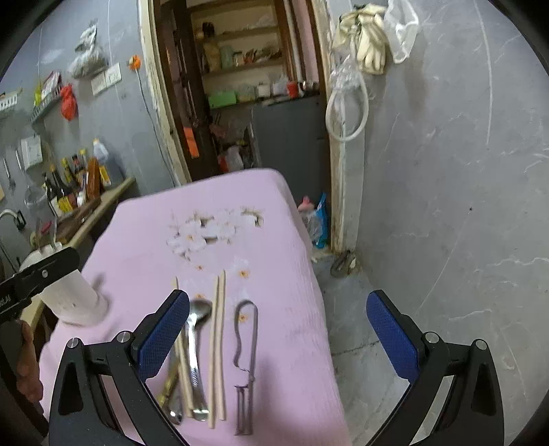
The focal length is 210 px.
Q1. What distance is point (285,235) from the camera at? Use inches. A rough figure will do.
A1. About 13 in.

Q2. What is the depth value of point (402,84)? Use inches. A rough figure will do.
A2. About 17 in.

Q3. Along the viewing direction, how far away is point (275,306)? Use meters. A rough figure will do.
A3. About 0.23 m.

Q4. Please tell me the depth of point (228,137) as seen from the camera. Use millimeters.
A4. About 1875 mm.

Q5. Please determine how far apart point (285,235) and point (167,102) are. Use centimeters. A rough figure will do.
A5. About 81 cm.

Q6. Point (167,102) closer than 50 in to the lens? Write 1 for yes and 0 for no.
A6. 1

